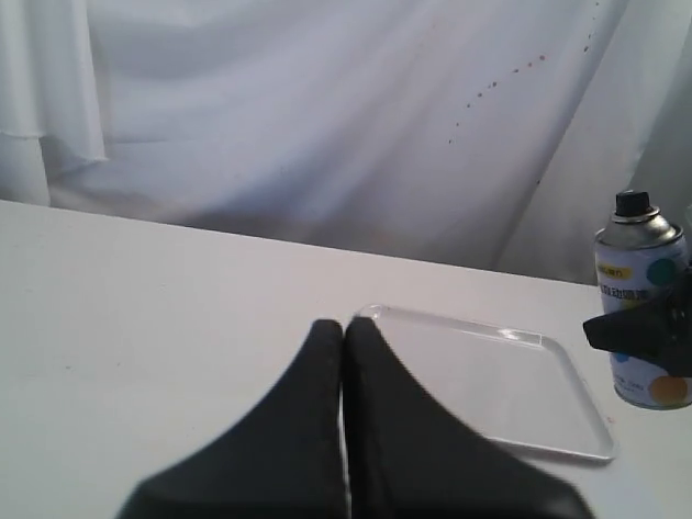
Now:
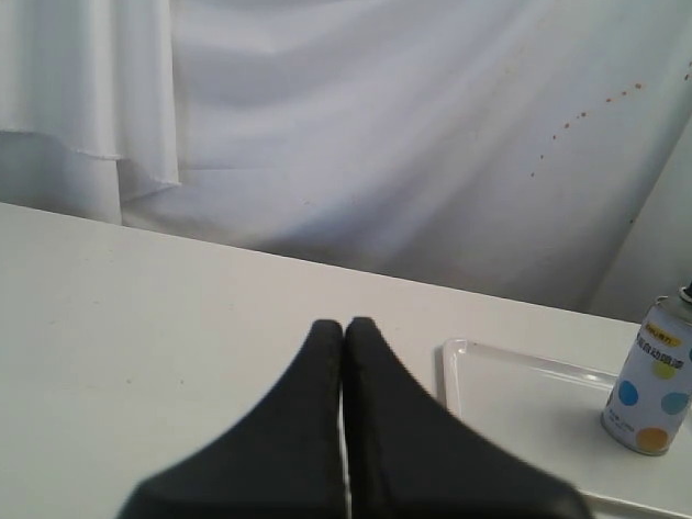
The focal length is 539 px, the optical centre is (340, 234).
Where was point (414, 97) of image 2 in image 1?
[335, 70]
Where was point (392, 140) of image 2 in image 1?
[316, 113]
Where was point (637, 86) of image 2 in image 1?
[541, 57]
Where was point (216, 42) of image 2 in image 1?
[133, 16]
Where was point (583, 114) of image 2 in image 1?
[494, 84]
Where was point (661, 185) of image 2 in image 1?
[562, 150]
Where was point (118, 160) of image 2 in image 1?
[40, 138]
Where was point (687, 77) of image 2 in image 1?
[586, 48]
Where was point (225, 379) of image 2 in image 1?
[158, 358]
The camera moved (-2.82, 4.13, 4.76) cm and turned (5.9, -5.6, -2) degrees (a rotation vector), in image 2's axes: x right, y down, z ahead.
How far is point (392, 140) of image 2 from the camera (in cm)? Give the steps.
Same point in image 1: (316, 113)
Lens distortion: small
Corrected for the turn = (316, 113) rotated by (-5.9, 5.6, 2) degrees = (372, 170)
Parallax in y = 170 − 140 = 30 px
Pixels from centre = 170 − 234 = -64 px
Depth = (focal length × move down − pixels from centre × move ahead) ÷ parallax = (539 × 4.13 − (-64) × 4.76) ÷ 30 = (2226.07 − (-304.64)) ÷ 30 = 2530.71 ÷ 30 = 84.4 cm
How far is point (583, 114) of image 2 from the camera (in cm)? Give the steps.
Same point in image 1: (494, 84)
Lens distortion: small
Corrected for the turn = (494, 84) rotated by (-5.9, 5.6, 2) degrees = (553, 145)
Parallax in y = 145 − 114 = 31 px
Pixels from centre = 145 − 234 = -89 px
Depth = (focal length × move down − pixels from centre × move ahead) ÷ parallax = (539 × 4.13 − (-89) × 4.76) ÷ 31 = (2226.07 − (-423.64)) ÷ 31 = 2649.71 ÷ 31 = 85.5 cm
